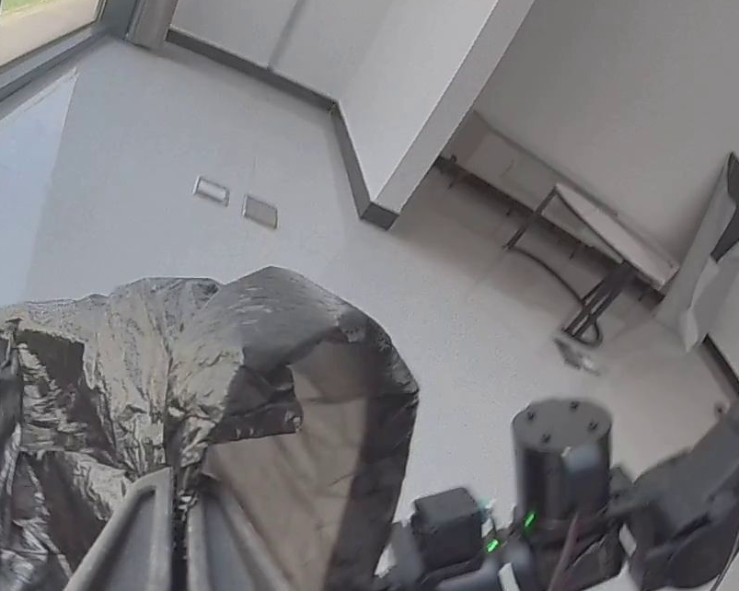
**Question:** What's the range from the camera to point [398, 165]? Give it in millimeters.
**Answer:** 1766 millimeters.

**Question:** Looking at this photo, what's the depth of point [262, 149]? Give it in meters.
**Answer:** 1.862 meters.

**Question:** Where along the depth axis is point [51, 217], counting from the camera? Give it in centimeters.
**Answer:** 92.0 centimeters.

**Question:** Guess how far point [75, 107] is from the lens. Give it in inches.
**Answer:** 51.3 inches.

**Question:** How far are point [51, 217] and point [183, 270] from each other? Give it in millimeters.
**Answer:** 354 millimeters.

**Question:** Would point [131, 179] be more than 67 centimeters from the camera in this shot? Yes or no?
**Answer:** Yes.

